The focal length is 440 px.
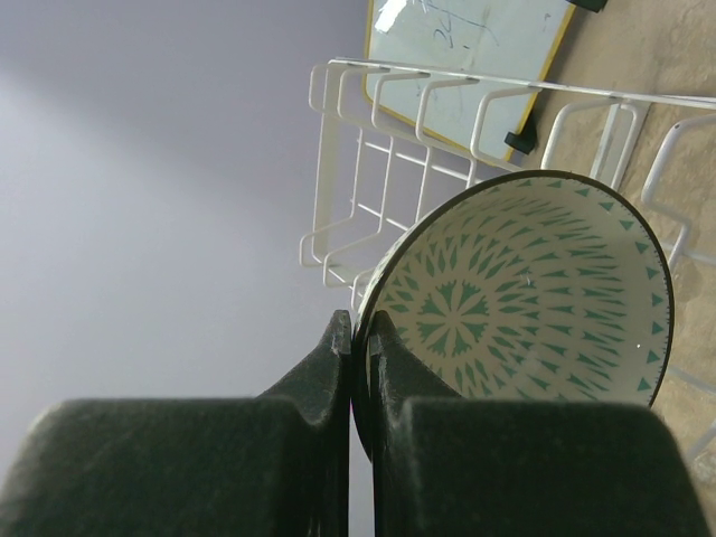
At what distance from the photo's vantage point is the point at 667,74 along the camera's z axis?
0.25m

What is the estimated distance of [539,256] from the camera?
0.17 meters

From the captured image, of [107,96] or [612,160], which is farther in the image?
[107,96]

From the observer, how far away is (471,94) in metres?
0.48

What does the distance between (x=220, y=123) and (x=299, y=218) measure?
16.5 cm

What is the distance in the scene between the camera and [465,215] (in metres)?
0.15

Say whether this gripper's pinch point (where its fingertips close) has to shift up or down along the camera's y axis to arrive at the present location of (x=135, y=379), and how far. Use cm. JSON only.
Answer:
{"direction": "down", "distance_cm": 11.9}

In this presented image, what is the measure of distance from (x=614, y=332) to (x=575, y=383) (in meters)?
0.03

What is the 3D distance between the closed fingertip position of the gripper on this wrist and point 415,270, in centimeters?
2.7

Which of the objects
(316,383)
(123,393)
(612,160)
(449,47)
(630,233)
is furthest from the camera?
(123,393)

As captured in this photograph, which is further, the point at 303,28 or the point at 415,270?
the point at 303,28

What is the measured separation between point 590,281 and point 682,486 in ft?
0.52

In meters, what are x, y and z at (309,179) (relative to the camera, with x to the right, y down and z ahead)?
(-0.073, -0.123, 0.570)

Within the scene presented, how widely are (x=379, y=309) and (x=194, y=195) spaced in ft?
1.62

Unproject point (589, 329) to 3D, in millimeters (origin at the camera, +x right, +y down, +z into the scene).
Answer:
(90, 22, 176)

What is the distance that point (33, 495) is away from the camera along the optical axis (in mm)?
30

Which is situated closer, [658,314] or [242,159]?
[658,314]

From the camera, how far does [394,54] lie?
19.79 inches

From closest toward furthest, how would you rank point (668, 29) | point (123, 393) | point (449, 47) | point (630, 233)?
point (630, 233)
point (668, 29)
point (449, 47)
point (123, 393)

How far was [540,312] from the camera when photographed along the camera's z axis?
18.1 cm

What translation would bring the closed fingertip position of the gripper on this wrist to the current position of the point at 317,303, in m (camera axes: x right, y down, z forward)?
(-0.061, 0.022, 0.414)

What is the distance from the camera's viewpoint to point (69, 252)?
57.1 cm

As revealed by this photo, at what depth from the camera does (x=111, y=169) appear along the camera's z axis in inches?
22.66

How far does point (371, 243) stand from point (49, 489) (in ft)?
1.77

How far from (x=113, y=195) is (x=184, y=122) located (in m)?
0.13

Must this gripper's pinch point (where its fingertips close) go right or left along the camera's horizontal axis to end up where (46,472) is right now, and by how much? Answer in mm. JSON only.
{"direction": "left", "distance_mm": 22}

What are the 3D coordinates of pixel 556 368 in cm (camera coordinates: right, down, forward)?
(7.9, 3.9, 18.0)
